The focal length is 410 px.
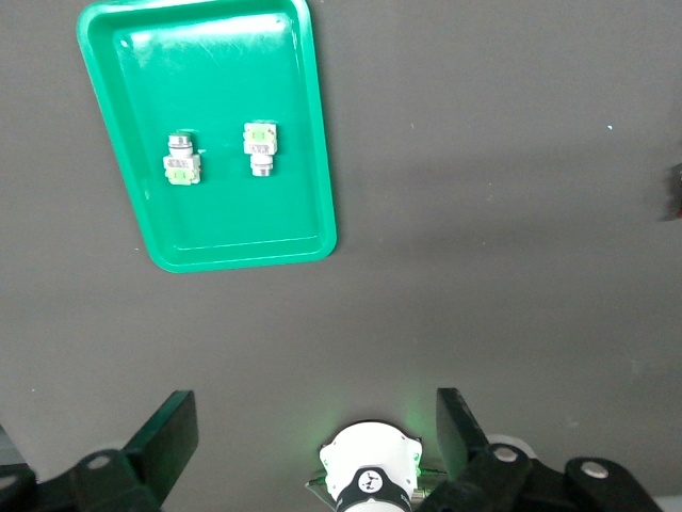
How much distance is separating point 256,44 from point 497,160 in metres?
0.334

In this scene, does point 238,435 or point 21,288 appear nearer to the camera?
point 21,288

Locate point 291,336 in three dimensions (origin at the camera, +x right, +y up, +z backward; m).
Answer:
(-0.085, -0.122, -0.664)

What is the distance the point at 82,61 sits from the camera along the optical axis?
1.628ft

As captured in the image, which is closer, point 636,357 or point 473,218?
point 473,218

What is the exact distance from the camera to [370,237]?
58.9 cm

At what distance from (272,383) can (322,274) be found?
228 millimetres

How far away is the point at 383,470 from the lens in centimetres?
67.0

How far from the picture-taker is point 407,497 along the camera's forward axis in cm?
66.0

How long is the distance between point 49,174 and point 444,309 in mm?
594

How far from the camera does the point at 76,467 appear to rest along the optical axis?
0.105m

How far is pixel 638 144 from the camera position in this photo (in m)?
0.528

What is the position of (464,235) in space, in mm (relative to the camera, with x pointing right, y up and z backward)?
(170, 36, -586)

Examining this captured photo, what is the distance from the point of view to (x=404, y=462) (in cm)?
70.7

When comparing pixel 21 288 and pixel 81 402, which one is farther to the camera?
pixel 81 402

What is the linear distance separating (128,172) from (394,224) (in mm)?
356

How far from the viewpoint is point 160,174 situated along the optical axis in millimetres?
553

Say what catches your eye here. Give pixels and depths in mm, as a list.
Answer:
- green tray (214, 74): 501 mm
